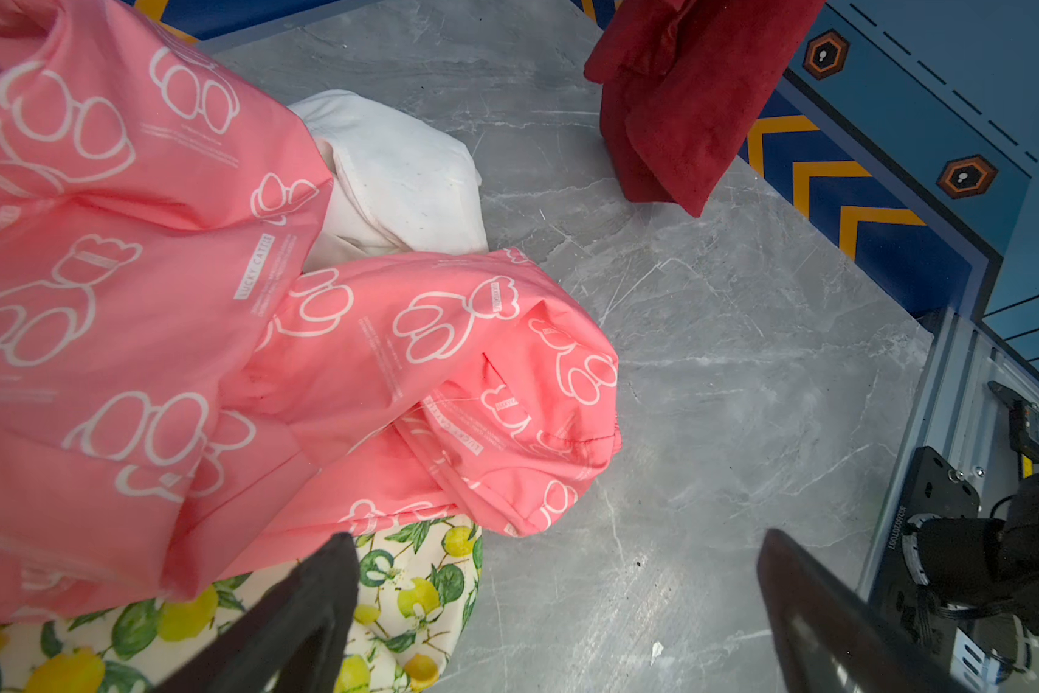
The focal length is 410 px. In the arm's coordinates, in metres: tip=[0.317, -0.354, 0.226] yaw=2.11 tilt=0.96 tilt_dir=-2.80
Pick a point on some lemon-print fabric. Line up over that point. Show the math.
Lemon-print fabric: pixel (115, 651)
Spot straight below the gripper: (476, 548)
Error right in the picture ≈ -0.154 m
Error up in the picture ≈ -0.035 m
Picture right, in the arm's axes = (cos(yaw), sin(yaw)) = (cos(2.11), sin(2.11)) = (-0.513, 0.858)
Picture up, in the arm's axes = (-sin(yaw), cos(yaw)) = (-0.858, -0.513)
Move = error right * picture right + error up * picture up = -0.154 * (-0.513, 0.858) + (-0.035) * (-0.858, -0.513) = (0.109, -0.114) m
New position = tip + move = (0.317, -0.354) + (0.109, -0.114) = (0.426, -0.468) m
Distance to move = sqrt(0.109^2 + (-0.114)^2) = 0.158 m
Lined up to begin with (within 0.02 m)? 0.158 >= 0.02, so no
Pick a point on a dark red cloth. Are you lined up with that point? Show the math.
Dark red cloth: pixel (698, 45)
Spot straight below the gripper: (476, 548)
Error right in the picture ≈ 0.127 m
Error up in the picture ≈ 0.324 m
Picture right, in the arm's axes = (cos(yaw), sin(yaw)) = (cos(2.11), sin(2.11)) = (-0.513, 0.858)
Picture up, in the arm's axes = (-sin(yaw), cos(yaw)) = (-0.858, -0.513)
Move = error right * picture right + error up * picture up = 0.127 * (-0.513, 0.858) + 0.324 * (-0.858, -0.513) = (-0.343, -0.057) m
New position = tip + move = (0.317, -0.354) + (-0.343, -0.057) = (-0.026, -0.411) m
Distance to move = sqrt((-0.343)^2 + (-0.057)^2) = 0.348 m
Lined up (within 0.02 m)? 0.348 >= 0.02, so no
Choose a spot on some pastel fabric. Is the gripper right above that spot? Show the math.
Pastel fabric: pixel (232, 407)
Spot straight below the gripper: (476, 548)
Error right in the picture ≈ -0.116 m
Error up in the picture ≈ 0.051 m
Picture right, in the arm's axes = (cos(yaw), sin(yaw)) = (cos(2.11), sin(2.11)) = (-0.513, 0.858)
Picture up, in the arm's axes = (-sin(yaw), cos(yaw)) = (-0.858, -0.513)
Move = error right * picture right + error up * picture up = -0.116 * (-0.513, 0.858) + 0.051 * (-0.858, -0.513) = (0.016, -0.126) m
New position = tip + move = (0.317, -0.354) + (0.016, -0.126) = (0.333, -0.480) m
Distance to move = sqrt(0.016^2 + (-0.126)^2) = 0.127 m
Lined up (within 0.02 m)? 0.127 >= 0.02, so no
